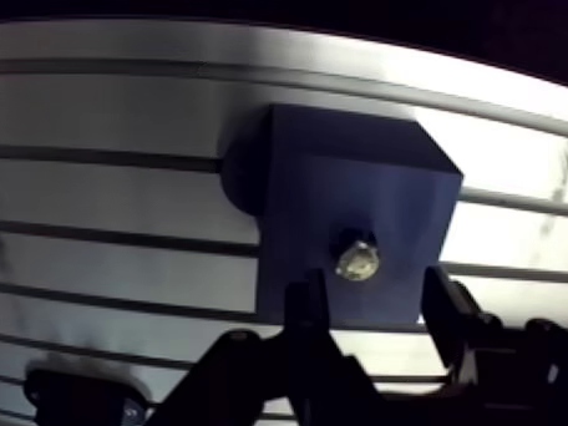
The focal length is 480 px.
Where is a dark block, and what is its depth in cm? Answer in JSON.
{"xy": [365, 177], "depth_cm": 17.4}
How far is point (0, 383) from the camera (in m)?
0.33
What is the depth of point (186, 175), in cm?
24.6
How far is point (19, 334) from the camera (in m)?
0.30
